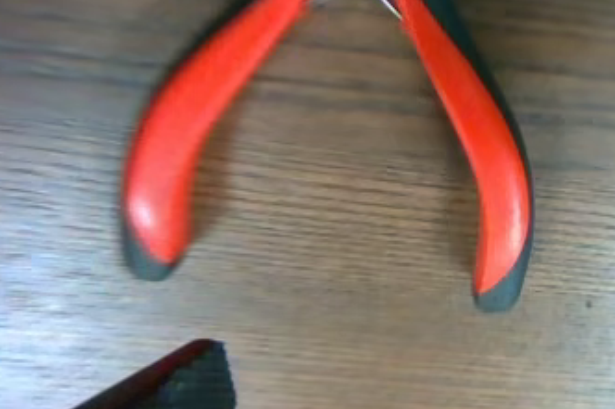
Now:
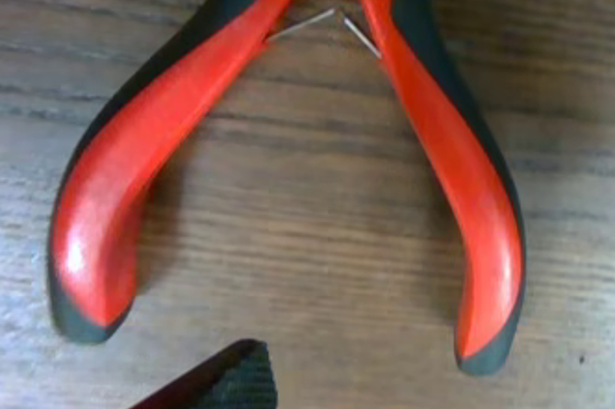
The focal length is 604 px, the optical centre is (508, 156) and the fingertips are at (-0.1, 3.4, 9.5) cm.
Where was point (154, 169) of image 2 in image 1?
[205, 129]
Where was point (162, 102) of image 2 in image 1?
[210, 69]
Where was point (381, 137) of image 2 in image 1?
[405, 95]
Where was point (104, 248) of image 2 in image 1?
[163, 202]
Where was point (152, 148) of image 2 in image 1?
[203, 110]
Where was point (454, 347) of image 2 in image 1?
[472, 292]
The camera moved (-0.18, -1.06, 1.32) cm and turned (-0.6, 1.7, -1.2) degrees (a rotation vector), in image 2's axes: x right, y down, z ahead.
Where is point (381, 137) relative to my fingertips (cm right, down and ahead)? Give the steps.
Match in image 1: (405, 95)
Lens distortion: small
Corrected for the turn = (405, 95) rotated by (0.6, -1.7, 1.2) degrees = (388, 86)
Parallax in y = 86 − 137 = -51 px
Pixels from centre = 86 − 156 = -70 px
Depth = (focal length × move down − pixels from centre × move ahead) / parallax = (604 × (-1.06) − (-70) × 1.32) / (-51) = (-640.24 − (-92.4)) / (-51) = -547.84 / (-51) = 10.7 cm
Right of the camera = (x − centre x) × depth / focal length = (381 − 508) × 10.7 / 604 = -2.2 cm
Down from the camera = (y − centre y) × depth / focal length = (137 − 156) × 10.7 / 604 = -0.3 cm
Offset = (right, down, depth) − fingertips = (-2.2, -0.3, 10.7) − (-0.1, 3.4, 9.5) = (-2.1, -3.7, 1.2) cm
Would the fingertips close on that exact spot? no
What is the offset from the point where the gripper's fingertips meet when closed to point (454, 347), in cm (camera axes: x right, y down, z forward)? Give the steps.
Match in image 1: (472, 292)
Lens distortion: small
Corrected for the turn = (472, 292) rotated by (0.6, -1.7, 1.2) degrees = (451, 285)
Parallax in y = 285 − 347 = -62 px
Pixels from centre = 285 − 156 = 129 px
Depth = (focal length × move down − pixels from centre × move ahead) / parallax = (604 × (-1.06) − 129 × 1.32) / (-62) = (-640.24 − 170.28) / (-62) = -810.52 / (-62) = 13.1 cm
Right of the camera = (x − centre x) × depth / focal length = (454 − 508) × 13.1 / 604 = -1.2 cm
Down from the camera = (y − centre y) × depth / focal length = (347 − 156) × 13.1 / 604 = 4.1 cm
Offset = (right, down, depth) − fingertips = (-1.2, 4.1, 13.1) − (-0.1, 3.4, 9.5) = (-1.1, 0.7, 3.6) cm
Would the fingertips close on that exact spot? no
